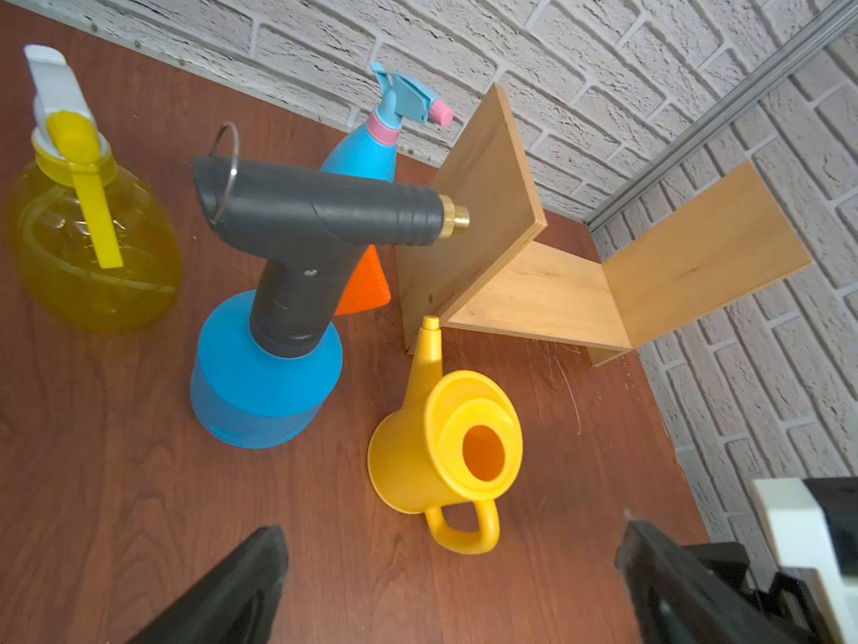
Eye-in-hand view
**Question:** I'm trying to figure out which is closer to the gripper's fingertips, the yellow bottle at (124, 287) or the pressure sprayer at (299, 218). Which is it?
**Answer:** pressure sprayer

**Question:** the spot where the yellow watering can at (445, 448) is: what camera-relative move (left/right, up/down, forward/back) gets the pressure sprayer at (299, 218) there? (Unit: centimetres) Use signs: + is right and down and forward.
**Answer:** 5.0, 12.1, 13.5

